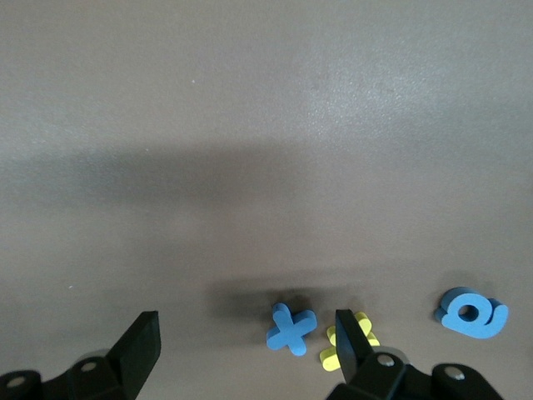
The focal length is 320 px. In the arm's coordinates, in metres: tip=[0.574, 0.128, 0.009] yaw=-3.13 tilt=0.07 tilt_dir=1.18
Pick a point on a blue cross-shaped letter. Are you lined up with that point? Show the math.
Blue cross-shaped letter: at (291, 329)
Where the gripper would land: (249, 304)
Gap right in the image ≈ 0.024 m
Gap up in the image ≈ -0.011 m
Image right, in the arm's axes = (cos(yaw), sin(yaw)) = (cos(-3.13), sin(-3.13)) = (-1.000, -0.012)
Image up, in the arm's axes = (-sin(yaw), cos(yaw)) = (0.012, -1.000)
Move = gap right × image right + gap up × image up = 0.024 × (-1.000, -0.012) + (-0.011) × (0.012, -1.000) = (-0.024, 0.011) m
Goal = tip + move = (0.574, 0.128) + (-0.024, 0.011) = (0.550, 0.139) m
Distance to move = √((-0.024)² + 0.011²) = 0.026 m
Lined up (within 0.02 m)? 0.026 ≥ 0.02, so no
